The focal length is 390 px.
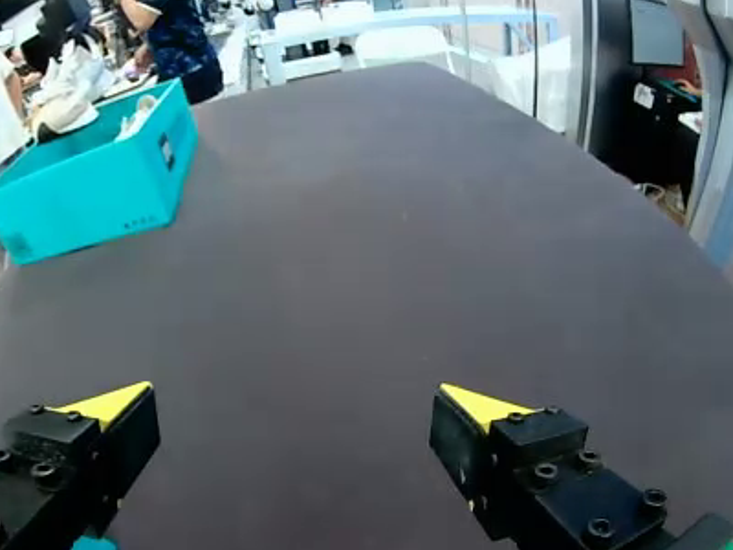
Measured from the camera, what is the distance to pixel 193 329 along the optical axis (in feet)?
1.11

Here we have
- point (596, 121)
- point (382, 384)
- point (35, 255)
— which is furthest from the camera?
point (596, 121)

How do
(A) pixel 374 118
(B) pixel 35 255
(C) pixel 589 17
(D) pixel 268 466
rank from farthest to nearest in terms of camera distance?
(C) pixel 589 17
(A) pixel 374 118
(B) pixel 35 255
(D) pixel 268 466

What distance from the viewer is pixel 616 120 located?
1603 mm

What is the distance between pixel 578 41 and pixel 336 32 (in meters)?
1.26

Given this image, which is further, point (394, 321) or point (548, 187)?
point (548, 187)

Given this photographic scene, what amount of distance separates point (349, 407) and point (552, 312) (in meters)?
0.20

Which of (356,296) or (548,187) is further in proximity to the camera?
(548,187)

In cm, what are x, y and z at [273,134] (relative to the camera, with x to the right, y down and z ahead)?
(-17.0, -26.4, 68.2)

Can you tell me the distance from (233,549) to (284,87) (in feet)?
3.41

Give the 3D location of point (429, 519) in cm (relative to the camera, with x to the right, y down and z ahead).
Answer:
(4.7, 15.4, 20.9)

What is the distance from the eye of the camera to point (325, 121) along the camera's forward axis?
2.319ft

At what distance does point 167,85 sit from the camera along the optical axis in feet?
2.10

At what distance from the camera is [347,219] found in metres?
0.45

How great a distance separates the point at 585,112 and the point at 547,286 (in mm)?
1781

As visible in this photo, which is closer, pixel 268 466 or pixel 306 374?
pixel 268 466

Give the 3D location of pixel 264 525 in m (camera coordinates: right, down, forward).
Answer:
(-0.057, 0.165, 0.209)

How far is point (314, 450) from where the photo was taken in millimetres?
251

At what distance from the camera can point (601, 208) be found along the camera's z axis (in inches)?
16.84

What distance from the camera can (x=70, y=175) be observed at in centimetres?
38.2

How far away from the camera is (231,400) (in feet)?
0.93

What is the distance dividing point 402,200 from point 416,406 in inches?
10.74

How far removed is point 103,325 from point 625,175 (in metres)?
2.43
